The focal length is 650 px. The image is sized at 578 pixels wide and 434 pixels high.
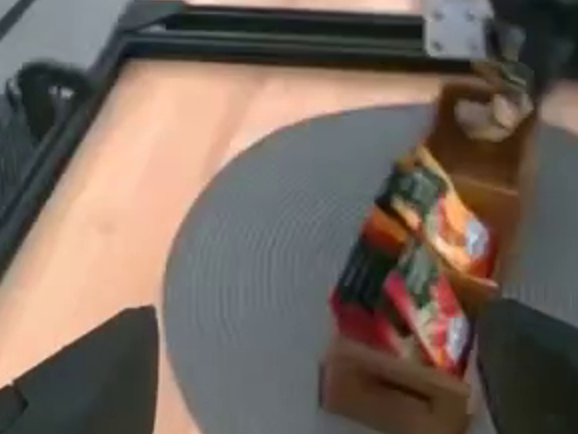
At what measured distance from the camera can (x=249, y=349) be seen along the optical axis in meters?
0.390

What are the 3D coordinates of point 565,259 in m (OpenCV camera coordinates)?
(0.178, 0.027, 0.431)

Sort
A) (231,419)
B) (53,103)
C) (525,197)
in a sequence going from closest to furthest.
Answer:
(231,419) < (525,197) < (53,103)

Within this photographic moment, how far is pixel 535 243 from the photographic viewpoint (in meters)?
0.442

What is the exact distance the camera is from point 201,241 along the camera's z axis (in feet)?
1.477

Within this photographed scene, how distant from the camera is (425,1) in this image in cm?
64.2

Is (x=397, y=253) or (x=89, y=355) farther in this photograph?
(x=397, y=253)

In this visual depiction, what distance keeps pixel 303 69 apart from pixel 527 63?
24.8 centimetres

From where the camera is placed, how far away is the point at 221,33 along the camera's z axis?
2.014 ft

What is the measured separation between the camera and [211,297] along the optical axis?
0.417m

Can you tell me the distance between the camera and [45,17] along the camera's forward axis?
2326 mm

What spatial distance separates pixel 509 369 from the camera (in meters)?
0.094

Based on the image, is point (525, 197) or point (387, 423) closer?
point (387, 423)

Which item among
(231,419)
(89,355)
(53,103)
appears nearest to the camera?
(89,355)

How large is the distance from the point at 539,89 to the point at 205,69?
31.5cm

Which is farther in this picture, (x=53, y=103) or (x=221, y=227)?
(x=53, y=103)

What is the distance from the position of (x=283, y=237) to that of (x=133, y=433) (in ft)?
1.192

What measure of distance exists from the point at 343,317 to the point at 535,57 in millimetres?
193

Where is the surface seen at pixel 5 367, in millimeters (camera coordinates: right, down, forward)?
(-173, 91, 384)

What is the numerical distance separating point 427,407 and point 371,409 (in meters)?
0.032

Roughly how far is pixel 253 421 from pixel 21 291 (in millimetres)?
183

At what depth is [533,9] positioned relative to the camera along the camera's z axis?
1.236 ft

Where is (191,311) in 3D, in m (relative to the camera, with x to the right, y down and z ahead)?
(-0.063, 0.060, 0.410)
